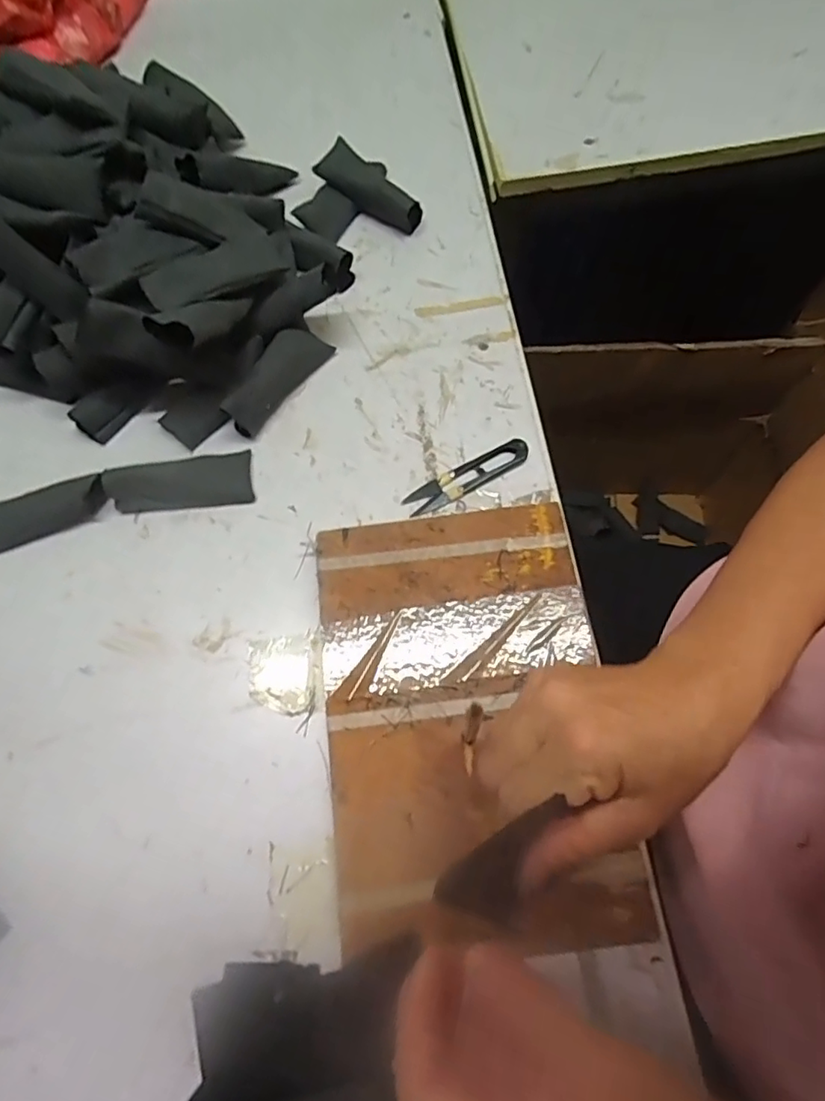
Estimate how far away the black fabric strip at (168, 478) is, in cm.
44.5
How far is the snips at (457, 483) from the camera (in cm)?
44.1
